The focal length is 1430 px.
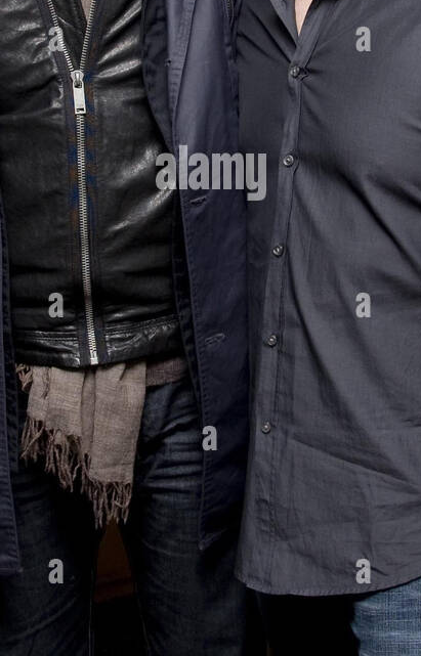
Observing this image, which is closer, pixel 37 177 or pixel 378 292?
pixel 378 292

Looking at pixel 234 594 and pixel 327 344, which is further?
pixel 234 594

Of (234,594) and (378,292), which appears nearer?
(378,292)

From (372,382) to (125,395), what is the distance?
381 millimetres

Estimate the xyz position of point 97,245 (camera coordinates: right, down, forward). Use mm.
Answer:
(-134, -99, 1698)

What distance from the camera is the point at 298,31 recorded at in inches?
60.6

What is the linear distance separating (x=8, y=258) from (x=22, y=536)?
1.18ft

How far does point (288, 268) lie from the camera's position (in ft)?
4.94

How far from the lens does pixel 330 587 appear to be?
149cm

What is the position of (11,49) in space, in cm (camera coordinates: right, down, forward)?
(-24, -33, 168)

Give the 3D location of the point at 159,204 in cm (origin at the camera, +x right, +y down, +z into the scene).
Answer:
(-6, -15, 170)

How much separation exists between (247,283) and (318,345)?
0.25 m

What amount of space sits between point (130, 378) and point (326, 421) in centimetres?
32

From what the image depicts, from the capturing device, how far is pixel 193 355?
1.70m

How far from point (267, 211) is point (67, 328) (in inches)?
12.0

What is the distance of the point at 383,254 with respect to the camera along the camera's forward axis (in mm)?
1420

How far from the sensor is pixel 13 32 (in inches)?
66.2

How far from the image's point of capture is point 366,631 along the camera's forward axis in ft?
4.88

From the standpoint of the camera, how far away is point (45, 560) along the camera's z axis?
1.84m

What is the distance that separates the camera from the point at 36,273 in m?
1.71

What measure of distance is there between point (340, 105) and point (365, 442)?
13.4 inches
